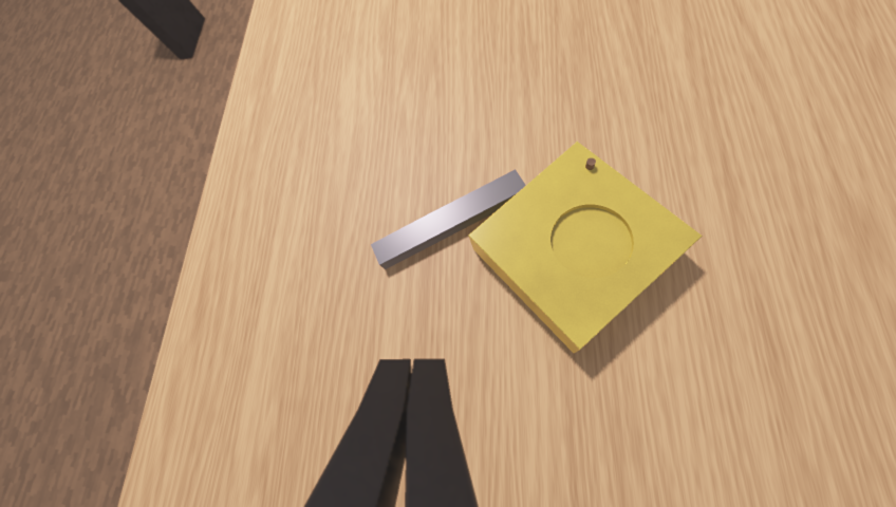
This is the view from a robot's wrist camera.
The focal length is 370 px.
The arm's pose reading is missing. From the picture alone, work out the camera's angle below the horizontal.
68°.

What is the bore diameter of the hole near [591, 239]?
0.05 m.

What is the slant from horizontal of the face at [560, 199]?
0°.

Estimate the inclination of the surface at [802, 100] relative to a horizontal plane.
0°.

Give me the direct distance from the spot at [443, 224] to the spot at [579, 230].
0.10 m.

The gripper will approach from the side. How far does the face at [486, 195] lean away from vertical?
90°.

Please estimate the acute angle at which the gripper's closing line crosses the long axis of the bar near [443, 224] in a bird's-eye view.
25°.

